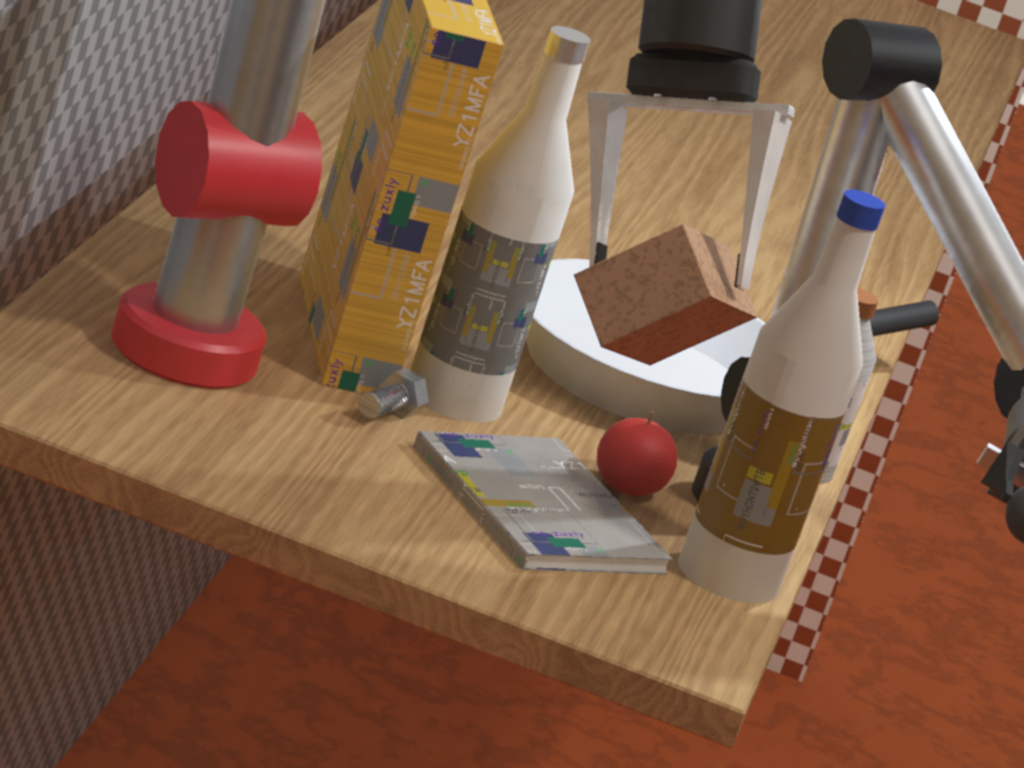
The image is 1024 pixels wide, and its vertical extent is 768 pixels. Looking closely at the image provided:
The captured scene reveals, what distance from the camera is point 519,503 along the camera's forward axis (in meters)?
2.581

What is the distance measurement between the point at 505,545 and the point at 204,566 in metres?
1.737

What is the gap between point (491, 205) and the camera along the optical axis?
2.656 meters

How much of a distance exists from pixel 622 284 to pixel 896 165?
5.111ft

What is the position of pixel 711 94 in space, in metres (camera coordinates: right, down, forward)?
(0.118, -0.171, 2.137)

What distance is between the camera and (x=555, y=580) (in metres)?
2.513

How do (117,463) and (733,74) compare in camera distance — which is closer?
(733,74)

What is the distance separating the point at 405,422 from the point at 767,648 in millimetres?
343

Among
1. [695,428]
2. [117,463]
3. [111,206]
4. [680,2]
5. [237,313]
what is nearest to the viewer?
[680,2]

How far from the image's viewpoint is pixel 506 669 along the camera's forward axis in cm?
432.7

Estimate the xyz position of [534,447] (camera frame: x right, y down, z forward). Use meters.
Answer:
(0.017, 0.047, 2.679)

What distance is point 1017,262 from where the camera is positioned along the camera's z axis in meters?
2.609

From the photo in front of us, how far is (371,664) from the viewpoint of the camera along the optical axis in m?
4.236

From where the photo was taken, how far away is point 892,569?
16.208 ft

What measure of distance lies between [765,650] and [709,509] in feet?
0.378

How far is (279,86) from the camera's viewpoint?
2.566m

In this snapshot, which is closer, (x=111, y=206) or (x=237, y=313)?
(x=237, y=313)
